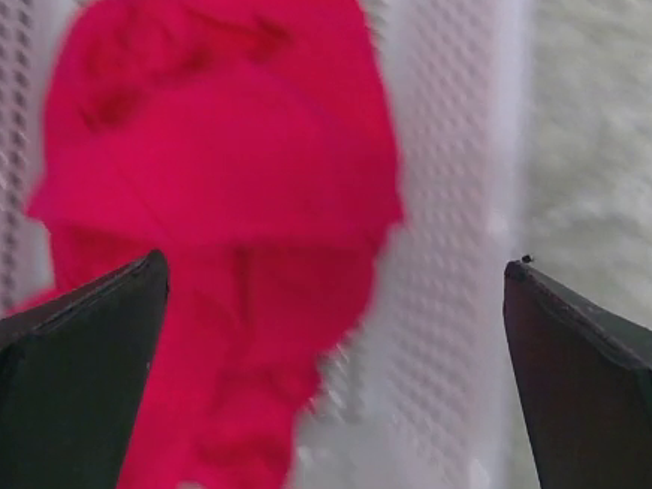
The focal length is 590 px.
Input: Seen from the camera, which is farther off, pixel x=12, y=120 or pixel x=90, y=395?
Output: Looks like pixel x=12, y=120.
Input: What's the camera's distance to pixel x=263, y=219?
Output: 262 millimeters.
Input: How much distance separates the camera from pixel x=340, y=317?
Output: The camera is 293 millimeters from pixel x=340, y=317.
